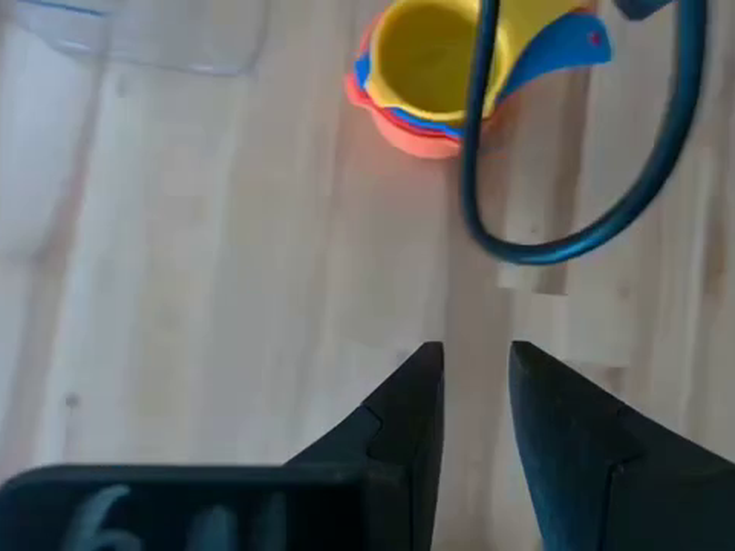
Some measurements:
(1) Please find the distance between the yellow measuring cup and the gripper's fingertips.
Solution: 9.1 inches
